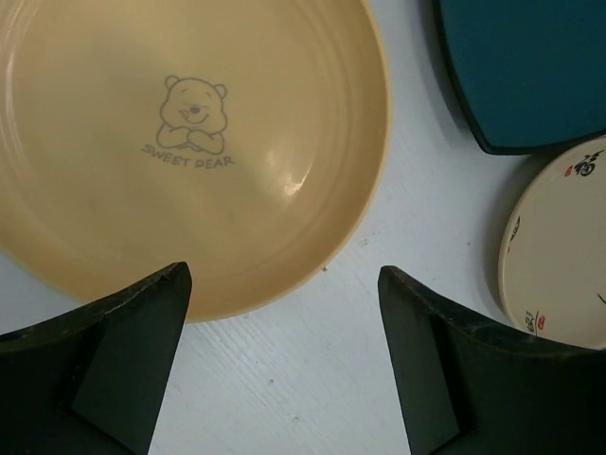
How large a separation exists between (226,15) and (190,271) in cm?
13.3

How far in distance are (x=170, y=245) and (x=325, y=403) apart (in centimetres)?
14.3

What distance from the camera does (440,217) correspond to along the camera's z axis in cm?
23.5

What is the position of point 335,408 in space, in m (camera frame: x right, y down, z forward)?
(0.026, 0.117, 0.245)

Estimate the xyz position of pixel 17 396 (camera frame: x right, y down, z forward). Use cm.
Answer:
(-4.5, 2.7, 6.0)

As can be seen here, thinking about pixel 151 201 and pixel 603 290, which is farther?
pixel 603 290

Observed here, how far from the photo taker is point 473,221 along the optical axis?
24.1 cm

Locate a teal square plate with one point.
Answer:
(530,65)

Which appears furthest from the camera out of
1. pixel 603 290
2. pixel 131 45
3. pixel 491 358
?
pixel 603 290

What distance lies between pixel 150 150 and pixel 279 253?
87 millimetres

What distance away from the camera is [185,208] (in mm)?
198

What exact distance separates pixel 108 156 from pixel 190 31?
7.5 cm

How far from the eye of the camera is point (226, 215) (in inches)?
8.03

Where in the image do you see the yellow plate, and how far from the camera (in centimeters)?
(189,142), 19.3 centimeters

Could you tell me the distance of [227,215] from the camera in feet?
0.670

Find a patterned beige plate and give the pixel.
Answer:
(559, 257)

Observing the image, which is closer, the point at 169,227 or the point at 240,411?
the point at 169,227

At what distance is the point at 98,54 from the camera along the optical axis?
17.6 cm

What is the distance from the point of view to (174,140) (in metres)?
0.191

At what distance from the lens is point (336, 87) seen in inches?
7.85
